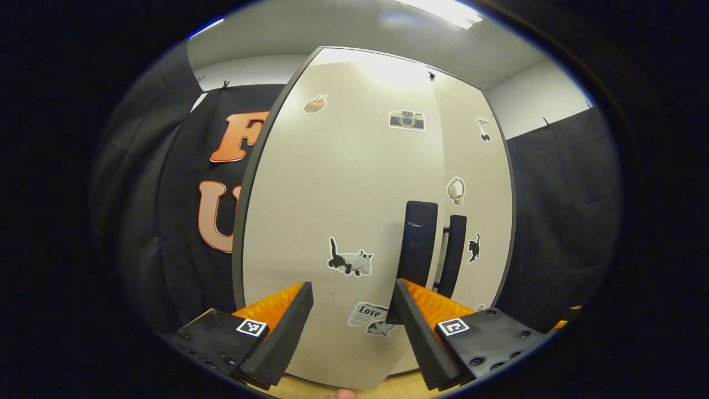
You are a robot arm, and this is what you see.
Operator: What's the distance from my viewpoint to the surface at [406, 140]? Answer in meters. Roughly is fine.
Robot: Relative to the camera, the surface at [406, 140] sits at a depth of 0.25 m.
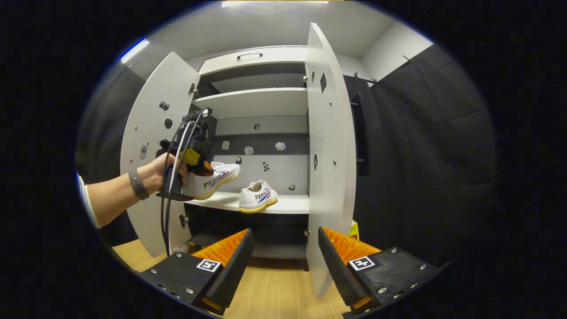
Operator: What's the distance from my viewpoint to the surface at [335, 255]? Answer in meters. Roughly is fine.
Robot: Relative to the camera, the surface at [335, 255] sits at a depth of 0.08 m.
